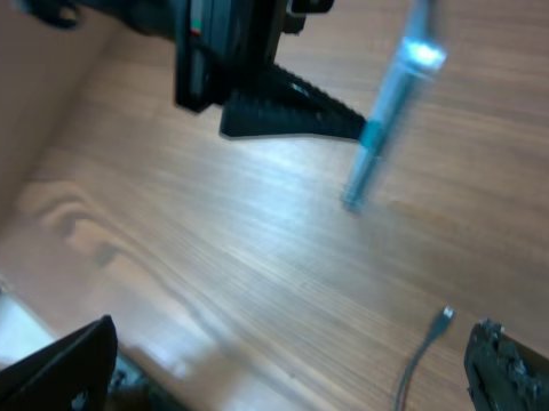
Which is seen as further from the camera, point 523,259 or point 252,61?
point 523,259

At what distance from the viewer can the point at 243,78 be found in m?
0.21

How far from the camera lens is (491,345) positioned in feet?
0.27

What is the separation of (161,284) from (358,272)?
0.997ft

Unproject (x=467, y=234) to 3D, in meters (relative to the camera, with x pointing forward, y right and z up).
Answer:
(0.421, 0.225, -0.034)

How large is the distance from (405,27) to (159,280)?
53.6cm

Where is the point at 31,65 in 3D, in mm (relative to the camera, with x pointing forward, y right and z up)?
(755, -484, 279)

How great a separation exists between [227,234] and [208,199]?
0.07 metres

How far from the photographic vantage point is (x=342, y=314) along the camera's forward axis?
1.481ft

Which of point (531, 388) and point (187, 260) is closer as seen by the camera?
point (531, 388)

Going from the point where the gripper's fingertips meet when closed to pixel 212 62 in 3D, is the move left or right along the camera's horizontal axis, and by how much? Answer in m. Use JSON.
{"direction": "left", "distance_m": 0.034}

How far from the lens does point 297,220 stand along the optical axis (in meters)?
0.52

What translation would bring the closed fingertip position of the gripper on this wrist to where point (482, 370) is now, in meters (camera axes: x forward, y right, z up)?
(-0.010, 0.045, -0.004)

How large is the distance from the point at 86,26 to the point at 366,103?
64.7cm

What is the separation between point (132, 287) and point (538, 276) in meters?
0.56

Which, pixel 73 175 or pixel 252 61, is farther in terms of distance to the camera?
pixel 73 175

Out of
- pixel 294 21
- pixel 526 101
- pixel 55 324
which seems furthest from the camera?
pixel 55 324

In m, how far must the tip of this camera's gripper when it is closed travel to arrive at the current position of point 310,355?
0.39

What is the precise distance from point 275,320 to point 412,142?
29.7 centimetres

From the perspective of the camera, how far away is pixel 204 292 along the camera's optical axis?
542mm

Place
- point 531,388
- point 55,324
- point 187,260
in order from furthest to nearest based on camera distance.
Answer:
point 55,324 → point 187,260 → point 531,388

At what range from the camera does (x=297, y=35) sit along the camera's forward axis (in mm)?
626

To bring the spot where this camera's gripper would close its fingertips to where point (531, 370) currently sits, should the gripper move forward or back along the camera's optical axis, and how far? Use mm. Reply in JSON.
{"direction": "back", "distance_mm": 27}

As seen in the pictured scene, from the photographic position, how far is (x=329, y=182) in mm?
514

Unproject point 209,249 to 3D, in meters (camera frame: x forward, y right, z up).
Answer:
(0.561, -0.096, -0.066)

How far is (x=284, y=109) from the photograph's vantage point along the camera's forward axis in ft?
0.66

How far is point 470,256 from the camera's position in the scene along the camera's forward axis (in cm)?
41.2
